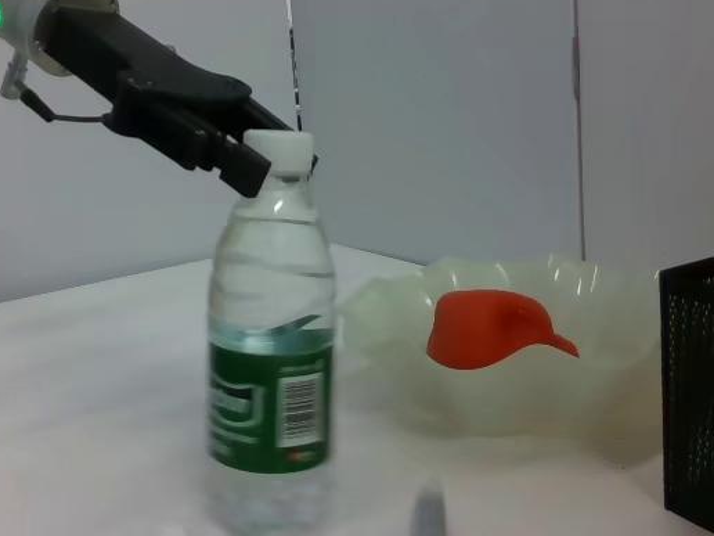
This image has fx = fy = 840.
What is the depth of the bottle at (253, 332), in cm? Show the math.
Actual size ≈ 5.5 cm
Endpoints: (209, 332), (333, 334)
Size in pixels = √((333 − 209)² + (334 − 332)²) = 124 px
Depth = focal length × actual size ÷ size in pixels = 840 × 5.5 ÷ 124 = 37.3 cm
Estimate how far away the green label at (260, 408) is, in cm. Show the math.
Actual size ≈ 5.5 cm
Endpoints: (209, 408), (329, 410)
Size in pixels = √((329 − 209)² + (410 − 408)²) = 120 px
Depth = focal length × actual size ÷ size in pixels = 840 × 5.5 ÷ 120 = 38.5 cm
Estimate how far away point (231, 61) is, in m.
0.96
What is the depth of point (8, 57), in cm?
85.5
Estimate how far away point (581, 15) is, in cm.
63.8
